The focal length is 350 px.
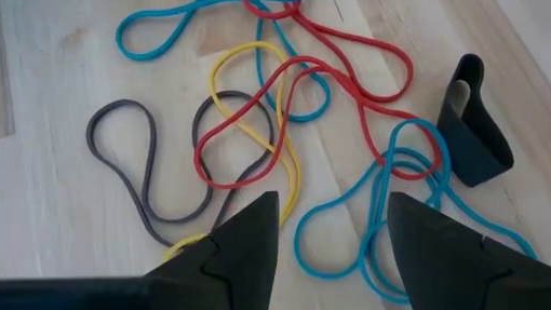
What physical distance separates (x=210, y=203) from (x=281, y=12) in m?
0.100

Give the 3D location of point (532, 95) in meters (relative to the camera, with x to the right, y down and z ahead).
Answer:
(0.130, -0.030, 0.165)

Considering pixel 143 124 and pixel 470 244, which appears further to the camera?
pixel 143 124

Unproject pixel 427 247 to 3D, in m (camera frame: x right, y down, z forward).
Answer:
(0.035, 0.021, 0.078)

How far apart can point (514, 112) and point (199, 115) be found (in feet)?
0.503

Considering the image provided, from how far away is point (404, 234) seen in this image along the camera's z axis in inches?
3.57

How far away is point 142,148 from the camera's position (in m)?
0.163

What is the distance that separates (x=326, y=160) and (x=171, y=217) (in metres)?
0.072

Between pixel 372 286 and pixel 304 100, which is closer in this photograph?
pixel 372 286

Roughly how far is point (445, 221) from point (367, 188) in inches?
2.93

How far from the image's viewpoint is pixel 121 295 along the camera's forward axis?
0.036m

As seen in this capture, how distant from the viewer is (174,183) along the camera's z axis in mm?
158

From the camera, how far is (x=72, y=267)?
0.150 metres

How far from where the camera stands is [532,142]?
0.519 ft

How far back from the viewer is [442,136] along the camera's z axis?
15.2 centimetres

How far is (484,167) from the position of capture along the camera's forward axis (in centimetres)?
14.2

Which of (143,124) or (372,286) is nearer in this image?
(372,286)

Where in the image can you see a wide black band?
[473,125]
